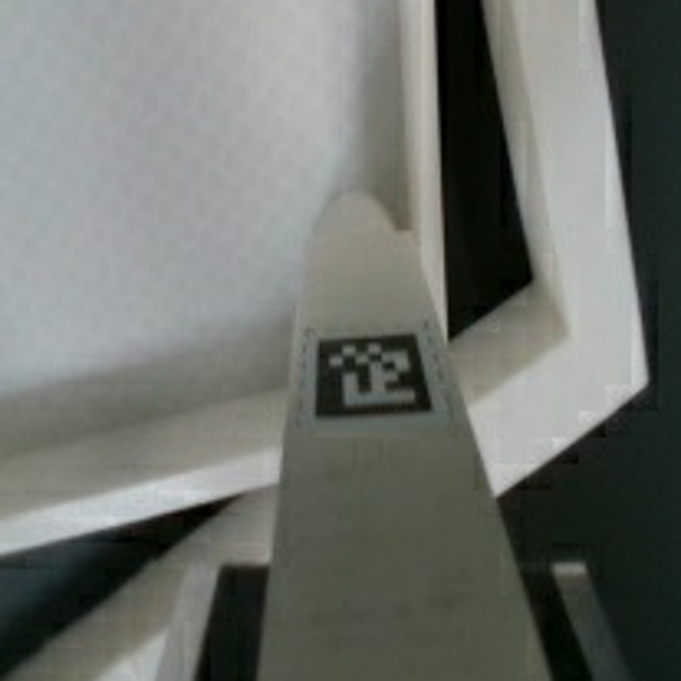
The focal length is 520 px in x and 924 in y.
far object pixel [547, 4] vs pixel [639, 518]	Pixel [639, 518]
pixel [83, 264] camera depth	6.8 inches
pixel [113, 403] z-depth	7.2 inches
